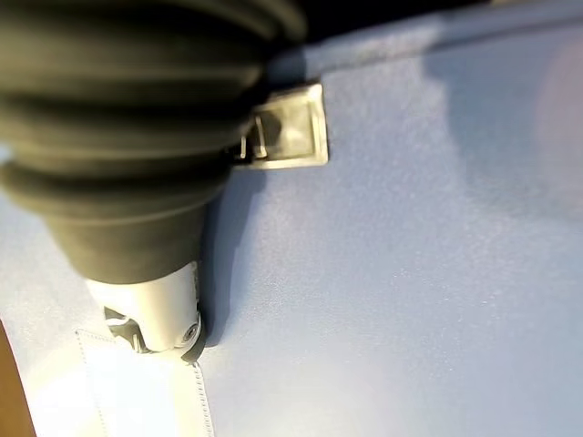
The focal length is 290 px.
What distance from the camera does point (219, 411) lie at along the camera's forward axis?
0.460 ft

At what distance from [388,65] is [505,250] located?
2.17 inches

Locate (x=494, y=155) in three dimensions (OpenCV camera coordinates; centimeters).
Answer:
(5.1, -1.8, 6.8)

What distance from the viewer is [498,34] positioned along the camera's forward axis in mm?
63

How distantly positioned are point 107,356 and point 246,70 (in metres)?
0.17

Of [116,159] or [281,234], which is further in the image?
[281,234]

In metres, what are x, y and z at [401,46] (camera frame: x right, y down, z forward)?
(0.030, -0.045, 0.070)

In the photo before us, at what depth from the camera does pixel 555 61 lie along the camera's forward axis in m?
0.06

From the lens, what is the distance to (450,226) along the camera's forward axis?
76 mm

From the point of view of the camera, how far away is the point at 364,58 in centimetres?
7.3

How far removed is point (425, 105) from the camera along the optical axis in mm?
72

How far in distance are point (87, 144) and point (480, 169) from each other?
0.09m

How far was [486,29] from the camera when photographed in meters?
0.06

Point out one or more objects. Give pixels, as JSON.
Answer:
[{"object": "white label", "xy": [138, 387]}]

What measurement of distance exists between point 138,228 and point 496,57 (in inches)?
3.94

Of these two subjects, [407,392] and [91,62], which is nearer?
[91,62]

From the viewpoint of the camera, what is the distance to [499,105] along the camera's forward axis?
6.6cm
